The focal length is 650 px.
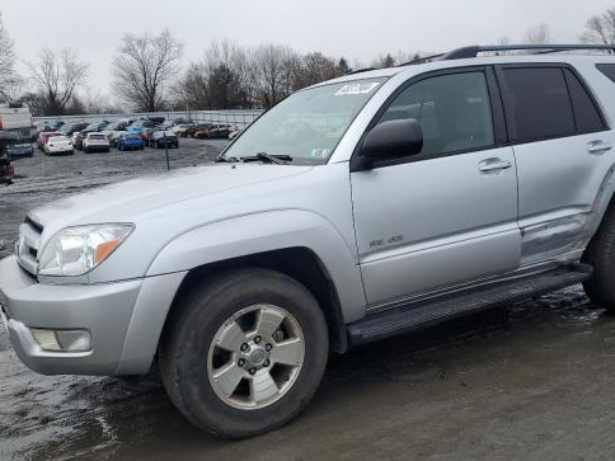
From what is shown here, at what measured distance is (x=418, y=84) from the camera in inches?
156

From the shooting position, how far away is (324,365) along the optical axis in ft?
11.4

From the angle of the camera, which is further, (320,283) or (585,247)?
(585,247)

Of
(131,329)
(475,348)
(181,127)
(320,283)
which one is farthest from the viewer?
(181,127)

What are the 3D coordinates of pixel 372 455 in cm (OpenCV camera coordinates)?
(32, 109, 310)

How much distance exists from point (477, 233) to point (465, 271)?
24cm

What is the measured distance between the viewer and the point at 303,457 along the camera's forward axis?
10.2 ft

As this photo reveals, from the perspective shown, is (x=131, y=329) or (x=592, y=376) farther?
(x=592, y=376)

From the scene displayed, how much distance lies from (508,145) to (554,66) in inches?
34.8

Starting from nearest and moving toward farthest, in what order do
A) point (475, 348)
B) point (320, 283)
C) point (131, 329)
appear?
point (131, 329) → point (320, 283) → point (475, 348)

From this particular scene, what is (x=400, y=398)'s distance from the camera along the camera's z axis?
3.70 m

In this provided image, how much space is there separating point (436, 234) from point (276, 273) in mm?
1002

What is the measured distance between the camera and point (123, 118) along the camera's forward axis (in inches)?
2631

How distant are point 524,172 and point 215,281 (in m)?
2.12

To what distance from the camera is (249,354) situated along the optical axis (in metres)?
3.27

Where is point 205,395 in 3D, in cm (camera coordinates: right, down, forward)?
(-50, 80, 316)

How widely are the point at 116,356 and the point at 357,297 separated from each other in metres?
1.28

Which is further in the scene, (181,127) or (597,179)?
(181,127)

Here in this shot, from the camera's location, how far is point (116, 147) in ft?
148

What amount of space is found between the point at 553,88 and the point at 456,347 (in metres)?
1.91

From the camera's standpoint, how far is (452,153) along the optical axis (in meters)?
3.89

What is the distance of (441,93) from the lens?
4.03 metres

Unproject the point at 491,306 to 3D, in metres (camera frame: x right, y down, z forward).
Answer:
(1.15, 0.48, 3.99)
